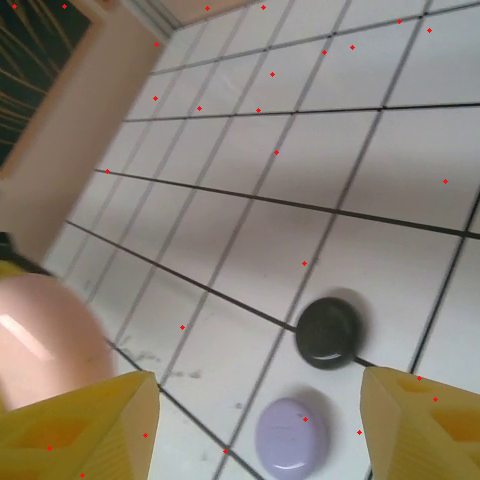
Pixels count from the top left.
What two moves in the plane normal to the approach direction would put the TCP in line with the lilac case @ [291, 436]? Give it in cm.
2.3 centimeters to the right; 14.3 centimeters down

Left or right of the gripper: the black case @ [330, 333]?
right

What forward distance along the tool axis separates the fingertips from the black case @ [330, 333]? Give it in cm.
13.7 centimeters

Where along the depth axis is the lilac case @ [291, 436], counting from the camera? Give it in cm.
24.4 centimeters

